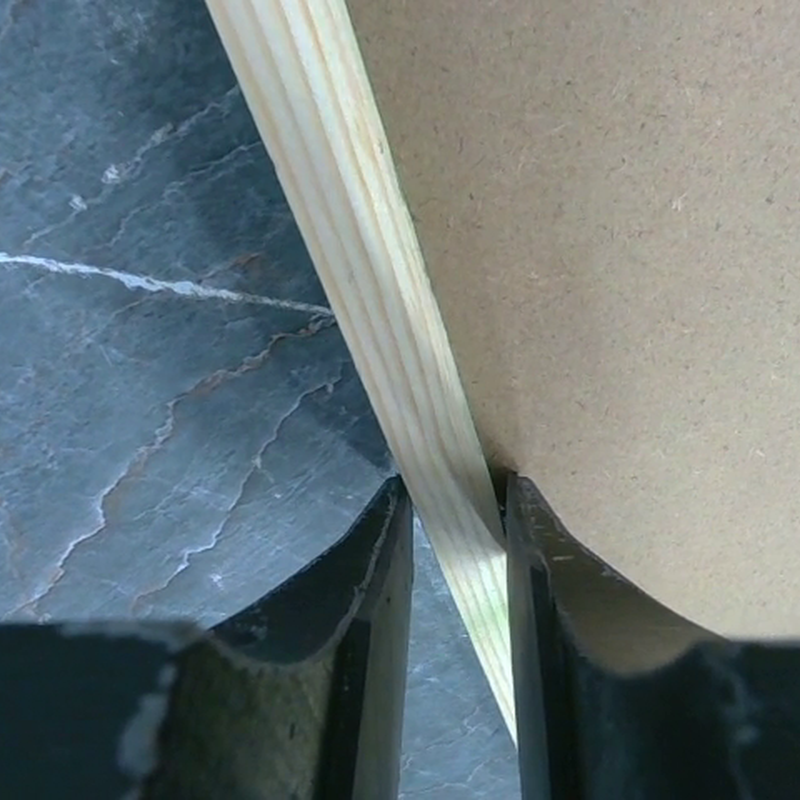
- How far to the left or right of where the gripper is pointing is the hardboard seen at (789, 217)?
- 63mm to the right
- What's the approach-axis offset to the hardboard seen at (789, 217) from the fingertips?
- approx. 34mm
